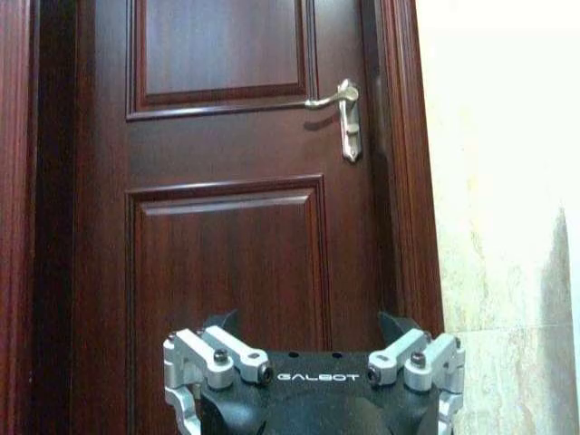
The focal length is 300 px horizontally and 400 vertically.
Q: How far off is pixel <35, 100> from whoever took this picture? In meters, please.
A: 0.548 m or so.
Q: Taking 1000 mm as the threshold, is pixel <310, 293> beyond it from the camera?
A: no
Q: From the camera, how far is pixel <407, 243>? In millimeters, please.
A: The camera is 526 mm from pixel <407, 243>.
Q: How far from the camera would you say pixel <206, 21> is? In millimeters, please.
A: Roughly 673 mm.
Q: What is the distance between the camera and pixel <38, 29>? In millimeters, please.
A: Maybe 563 mm.
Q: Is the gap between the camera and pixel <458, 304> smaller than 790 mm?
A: yes
